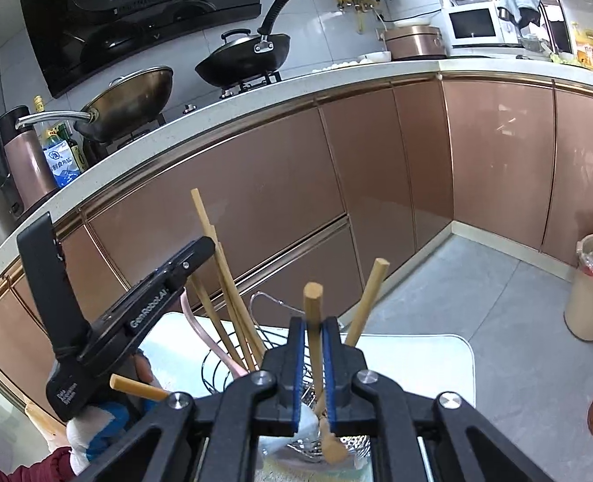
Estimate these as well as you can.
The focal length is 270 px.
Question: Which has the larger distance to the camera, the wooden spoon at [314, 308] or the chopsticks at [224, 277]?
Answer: chopsticks

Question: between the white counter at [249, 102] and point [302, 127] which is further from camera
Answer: point [302, 127]

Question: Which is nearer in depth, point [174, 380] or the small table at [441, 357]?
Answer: small table at [441, 357]

